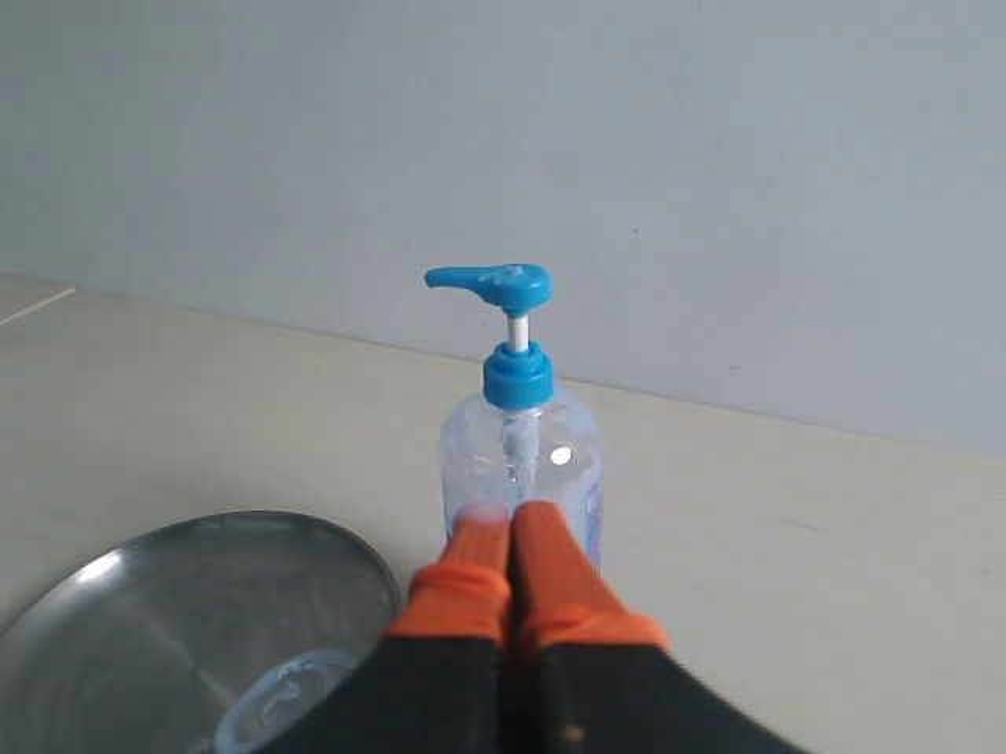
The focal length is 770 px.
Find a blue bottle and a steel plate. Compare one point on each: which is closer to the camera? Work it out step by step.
Blue bottle: pixel (543, 448), depth: about 36.0 cm
Steel plate: pixel (175, 614), depth: about 50.8 cm
Comparison: 36.0 < 50.8
Closer to the camera: blue bottle
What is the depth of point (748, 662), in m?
0.45
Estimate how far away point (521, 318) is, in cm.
34.3
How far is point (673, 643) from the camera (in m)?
0.46
